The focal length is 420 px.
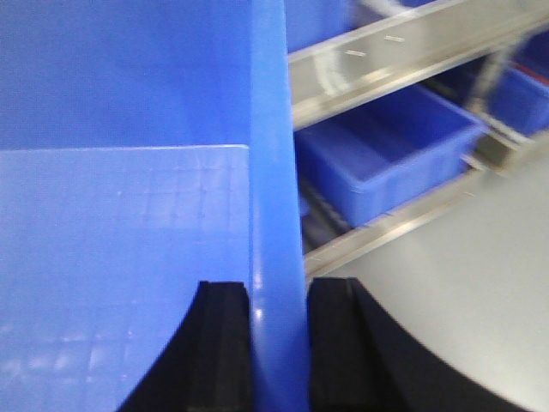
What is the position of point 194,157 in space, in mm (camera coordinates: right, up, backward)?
(-62, 29, -333)

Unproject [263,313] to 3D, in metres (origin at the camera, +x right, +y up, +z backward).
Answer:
(-0.002, -0.030, -0.105)

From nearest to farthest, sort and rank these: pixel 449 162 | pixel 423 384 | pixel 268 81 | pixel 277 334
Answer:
pixel 423 384 < pixel 277 334 < pixel 268 81 < pixel 449 162

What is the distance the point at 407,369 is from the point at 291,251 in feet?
0.183

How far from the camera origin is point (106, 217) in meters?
0.307

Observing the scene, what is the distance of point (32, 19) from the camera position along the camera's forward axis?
0.769 feet

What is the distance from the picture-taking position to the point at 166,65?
27.8 cm

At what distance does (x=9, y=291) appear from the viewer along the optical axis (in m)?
0.287

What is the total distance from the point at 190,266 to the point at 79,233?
0.084 meters

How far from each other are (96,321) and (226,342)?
8.45 inches

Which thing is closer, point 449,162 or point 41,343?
point 41,343

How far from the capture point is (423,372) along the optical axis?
0.071 metres

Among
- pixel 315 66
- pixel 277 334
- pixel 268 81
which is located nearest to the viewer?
pixel 277 334

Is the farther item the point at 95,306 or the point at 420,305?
the point at 420,305

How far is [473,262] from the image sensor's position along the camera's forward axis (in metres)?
1.207

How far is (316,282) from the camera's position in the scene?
108 millimetres

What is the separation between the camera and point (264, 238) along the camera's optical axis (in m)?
0.117

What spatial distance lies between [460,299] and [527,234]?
0.367 meters

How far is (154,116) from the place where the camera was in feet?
1.024

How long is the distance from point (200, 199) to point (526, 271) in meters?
1.210

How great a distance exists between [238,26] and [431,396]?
0.765 feet

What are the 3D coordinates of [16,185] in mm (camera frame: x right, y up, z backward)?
(-195, 6, -324)
